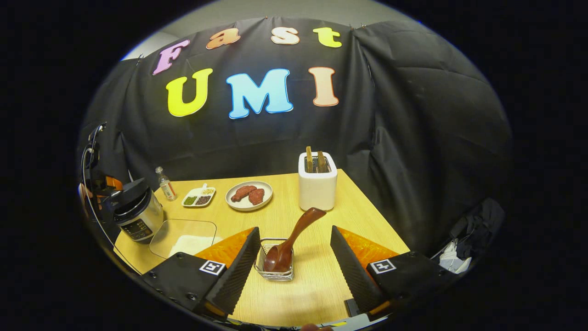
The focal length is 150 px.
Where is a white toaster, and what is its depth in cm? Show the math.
Pixel: (317, 186)
Edge pixels: (298, 178), (336, 178)
Size in pixels = 336 - 298 = 38 px
Real size ≈ 11.8 cm
Depth = focal length · real size / size in pixels = 150 · 11.8 / 38 = 46.6 cm
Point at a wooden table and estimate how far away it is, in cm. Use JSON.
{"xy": [358, 215], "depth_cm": 44.6}
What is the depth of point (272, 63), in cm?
65.5
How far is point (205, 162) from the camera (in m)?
0.79
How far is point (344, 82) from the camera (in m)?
0.78
